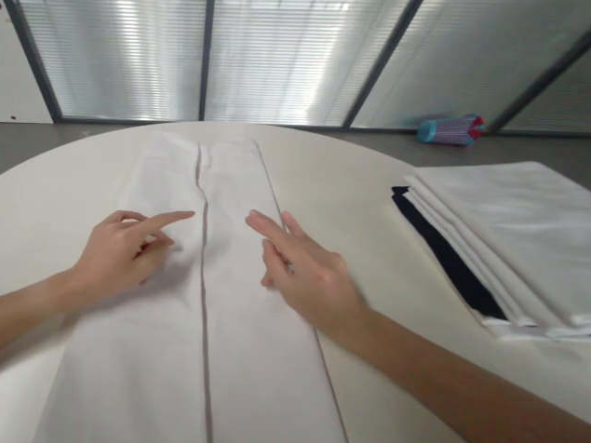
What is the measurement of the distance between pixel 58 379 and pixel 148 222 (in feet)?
0.61

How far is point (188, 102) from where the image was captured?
4.90 m

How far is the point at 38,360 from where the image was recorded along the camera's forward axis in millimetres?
221

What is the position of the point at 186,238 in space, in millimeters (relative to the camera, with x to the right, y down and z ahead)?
(-133, 31, 358)

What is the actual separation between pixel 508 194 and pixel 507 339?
188mm

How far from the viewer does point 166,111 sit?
17.271 ft

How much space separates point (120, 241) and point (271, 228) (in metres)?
0.14

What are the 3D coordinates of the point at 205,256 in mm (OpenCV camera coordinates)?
(-103, 57, 345)

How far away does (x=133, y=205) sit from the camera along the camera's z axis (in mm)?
376

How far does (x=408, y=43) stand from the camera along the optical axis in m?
2.14

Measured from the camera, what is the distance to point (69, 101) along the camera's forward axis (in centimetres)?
249.8

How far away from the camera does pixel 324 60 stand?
6508 millimetres

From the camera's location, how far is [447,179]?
42.8 centimetres

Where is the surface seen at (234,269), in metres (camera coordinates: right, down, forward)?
(-0.068, 0.074, 0.347)

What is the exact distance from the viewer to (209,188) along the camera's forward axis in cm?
44.4

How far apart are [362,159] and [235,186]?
302mm
